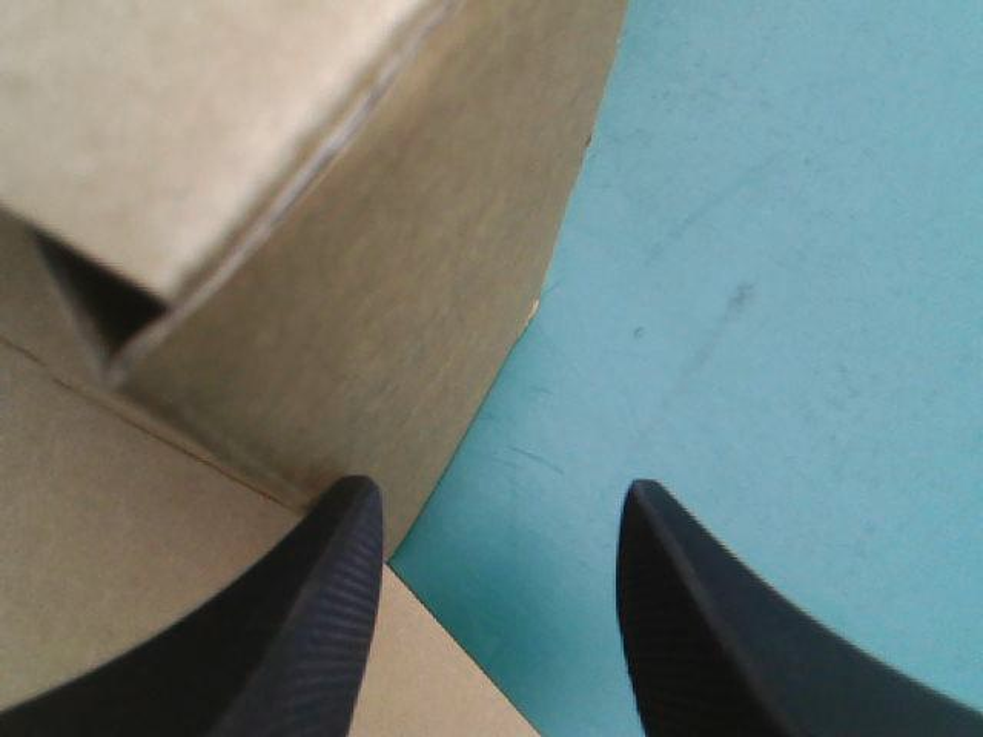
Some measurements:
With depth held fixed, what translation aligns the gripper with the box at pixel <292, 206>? About 1.9 cm to the left and 6.0 cm up.
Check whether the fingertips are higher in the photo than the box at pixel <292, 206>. No.
